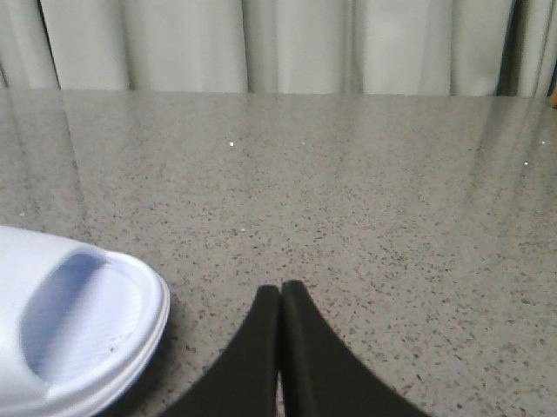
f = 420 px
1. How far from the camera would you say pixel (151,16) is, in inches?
approx. 22.4 inches
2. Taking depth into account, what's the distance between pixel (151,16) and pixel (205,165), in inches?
approx. 11.9 inches
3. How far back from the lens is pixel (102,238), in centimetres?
approx. 27.8 centimetres
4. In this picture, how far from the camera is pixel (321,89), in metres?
approx. 0.613 metres
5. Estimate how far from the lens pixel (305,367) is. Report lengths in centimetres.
approx. 7.5 centimetres
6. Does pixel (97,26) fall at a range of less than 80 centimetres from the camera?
yes
